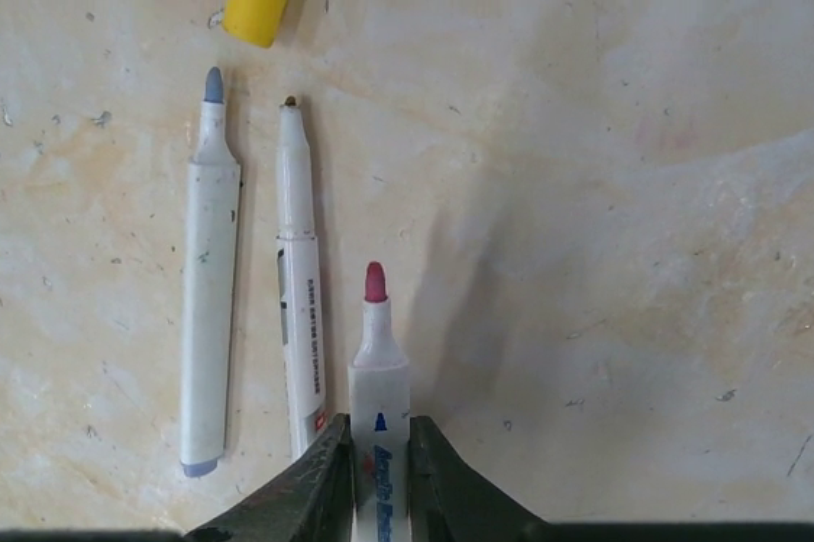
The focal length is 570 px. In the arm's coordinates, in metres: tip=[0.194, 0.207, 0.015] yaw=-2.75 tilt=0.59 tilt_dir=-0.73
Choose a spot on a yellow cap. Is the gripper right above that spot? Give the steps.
Yellow cap: at (258, 28)
Where the gripper would land: (384, 425)
Offset right in the image ≈ -0.024 m
Offset up in the image ≈ 0.091 m
Image right, in the arm's axes = (cos(yaw), sin(yaw)) = (cos(-2.75), sin(-2.75)) = (-0.924, -0.382)
Image up, in the arm's axes = (-sin(yaw), cos(yaw)) = (0.382, -0.924)
Move = offset right × image right + offset up × image up = -0.024 × (-0.924, -0.382) + 0.091 × (0.382, -0.924) = (0.057, -0.075) m
Goal = tip + move = (0.194, 0.207) + (0.057, -0.075) = (0.251, 0.132) m
Distance to move = √(0.057² + (-0.075)²) = 0.094 m
Lined up (within 0.02 m)? 0.094 ≥ 0.02, so no
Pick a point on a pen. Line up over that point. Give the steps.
Pen: at (297, 242)
Where the gripper would land: (384, 425)
Offset right in the image ≈ -0.020 m
Offset up in the image ≈ 0.047 m
Image right, in the arm's axes = (cos(yaw), sin(yaw)) = (cos(-2.75), sin(-2.75)) = (-0.924, -0.382)
Image up, in the arm's axes = (-sin(yaw), cos(yaw)) = (0.382, -0.924)
Move = offset right × image right + offset up × image up = -0.020 × (-0.924, -0.382) + 0.047 × (0.382, -0.924) = (0.036, -0.036) m
Goal = tip + move = (0.194, 0.207) + (0.036, -0.036) = (0.230, 0.171) m
Distance to move = √(0.036² + (-0.036)²) = 0.051 m
Lined up already (within 0.02 m)? 0.051 ≥ 0.02, so no
